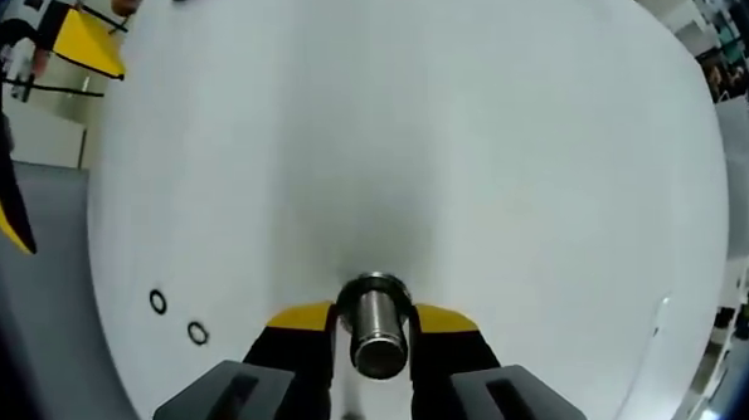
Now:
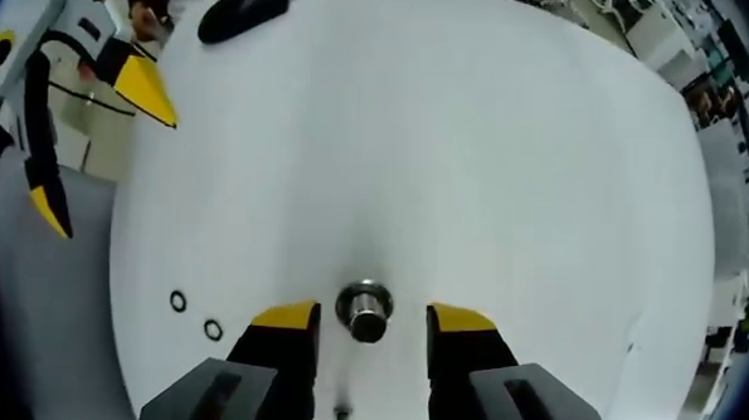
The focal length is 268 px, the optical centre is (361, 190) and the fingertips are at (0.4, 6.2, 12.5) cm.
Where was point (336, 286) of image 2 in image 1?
[339, 282]
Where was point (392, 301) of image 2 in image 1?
[408, 293]
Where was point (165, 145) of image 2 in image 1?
[136, 124]
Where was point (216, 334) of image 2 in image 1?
[201, 337]
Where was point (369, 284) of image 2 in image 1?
[379, 278]
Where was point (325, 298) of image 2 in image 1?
[332, 296]
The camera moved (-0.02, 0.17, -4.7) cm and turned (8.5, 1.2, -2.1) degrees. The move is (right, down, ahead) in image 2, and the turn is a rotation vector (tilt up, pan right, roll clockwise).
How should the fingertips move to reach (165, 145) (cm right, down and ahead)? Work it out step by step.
In image 1: (136, 124)
Lens distortion: too large to triangulate
Depth by eye: about 20.6 cm
Right of the camera: about -19.1 cm
Down from the camera: about -4.4 cm
Offset = (right, down, depth) - fingertips = (-19.1, -4.4, 20.6) - (0.4, 6.2, 12.5) = (-19.5, -10.6, 8.1) cm
Would closing now pinch that exact spot? no
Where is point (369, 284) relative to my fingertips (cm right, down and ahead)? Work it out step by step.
In image 1: (379, 278)
Lens distortion: small
Without the rotation = (379, 278) rotated by (-8.5, -1.2, 2.1) degrees = (370, 325)
Parallax in y = 325 - 284 = 41 px
Pixels from centre = 325 - 190 = 135 px
Depth = (focal length * move down - pixels from centre * move ahead) / parallax = (268 * 0.17 - 135 * (-4.7)) / 41 = (45.56 - (-634.5)) / 41 = 680.06 / 41 = 16.6 cm
Right of the camera: about 0.5 cm
Down from the camera: about 6.1 cm
Offset = (right, down, depth) - fingertips = (0.5, 6.1, 16.6) - (0.4, 6.2, 12.5) = (0.1, -0.1, 4.1) cm
Would closing now pinch that exact spot? no
